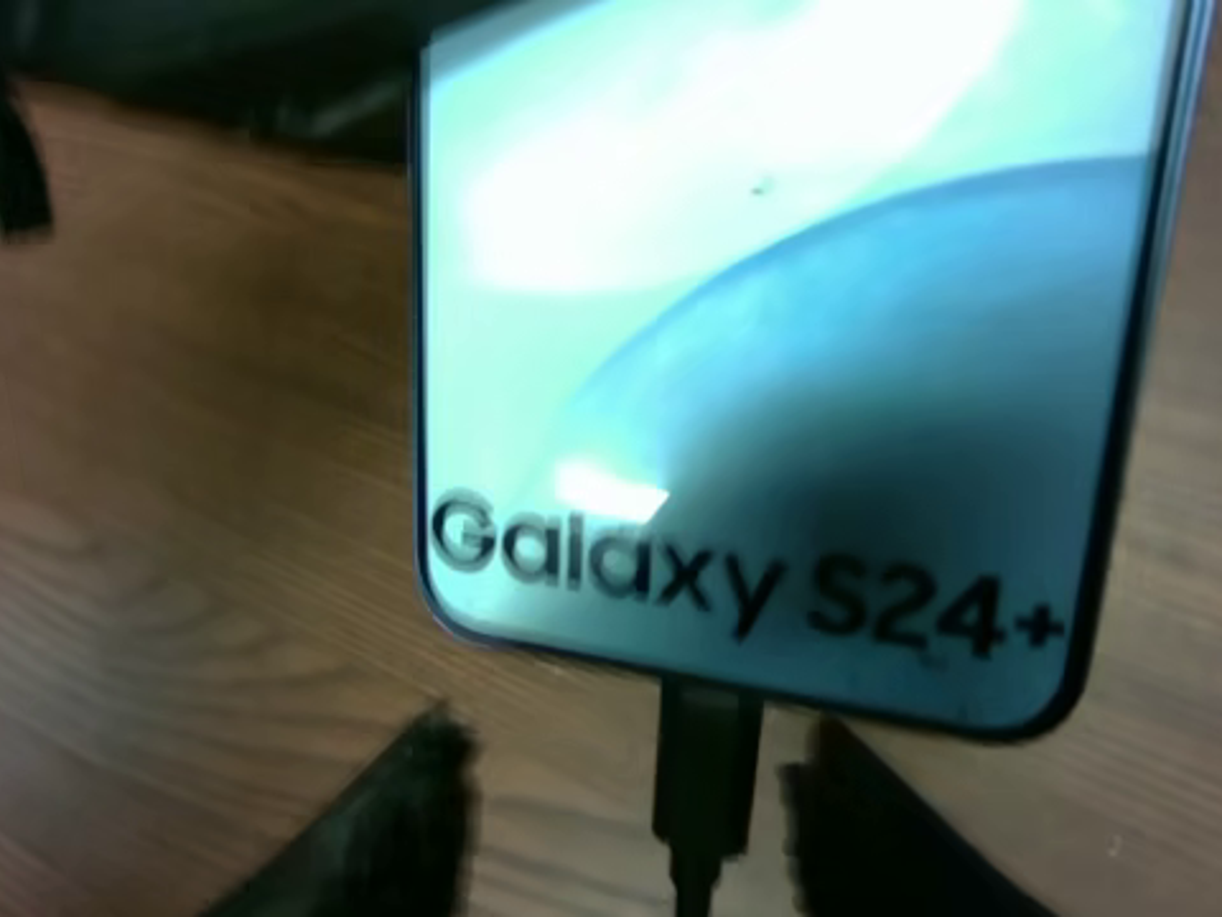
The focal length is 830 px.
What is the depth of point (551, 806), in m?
0.257
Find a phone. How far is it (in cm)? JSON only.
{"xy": [795, 212], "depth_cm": 7.2}
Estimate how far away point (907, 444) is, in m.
0.074
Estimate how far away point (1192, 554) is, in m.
0.214
